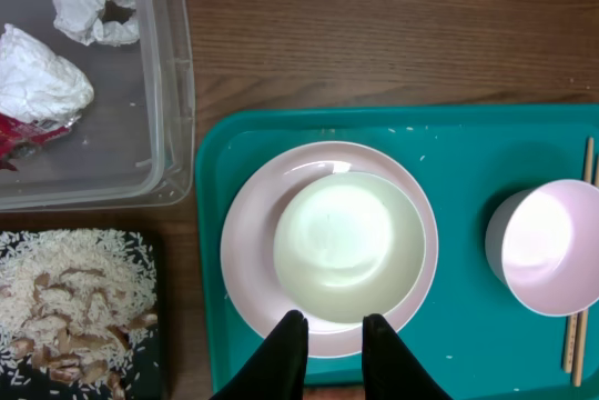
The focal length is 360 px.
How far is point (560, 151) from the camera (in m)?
0.35
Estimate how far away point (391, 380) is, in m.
0.06
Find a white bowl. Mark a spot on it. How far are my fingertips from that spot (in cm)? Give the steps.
Where the fingertips would meet: pixel (332, 328), depth: about 9.5 cm
White bowl: pixel (351, 240), depth: about 32.3 cm
Forward = object depth - fingertip depth = 32.3 - 9.5 = 22.8 cm
Right of the fingertips: about 1.5 cm
Down from the fingertips: about 0.1 cm
Total distance = sqrt(forward^2 + right^2 + down^2) = sqrt(22.8^2 + 1.5^2 + 0.1^2) = 22.8 cm
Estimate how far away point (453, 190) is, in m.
0.34
